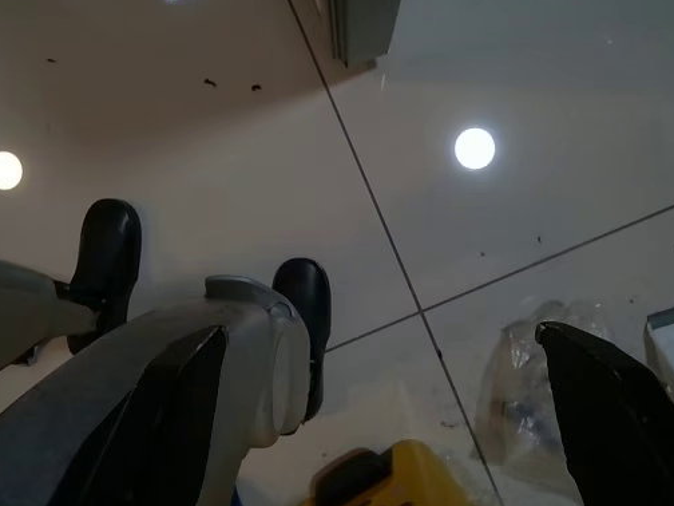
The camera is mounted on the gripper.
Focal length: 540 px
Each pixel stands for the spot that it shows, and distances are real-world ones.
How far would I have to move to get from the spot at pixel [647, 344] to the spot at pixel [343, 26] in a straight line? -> Around 49.2 cm, point to point.
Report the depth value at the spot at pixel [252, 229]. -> Depth: 64.3 cm.
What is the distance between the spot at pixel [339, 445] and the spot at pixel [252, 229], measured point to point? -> That's roughly 28.1 cm.
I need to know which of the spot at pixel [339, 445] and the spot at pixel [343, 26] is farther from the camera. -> The spot at pixel [339, 445] sits farther back.
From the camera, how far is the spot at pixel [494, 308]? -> Around 63.6 cm.
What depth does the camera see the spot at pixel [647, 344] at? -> Estimated at 61.5 cm.
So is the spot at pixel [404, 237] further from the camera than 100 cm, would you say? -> No
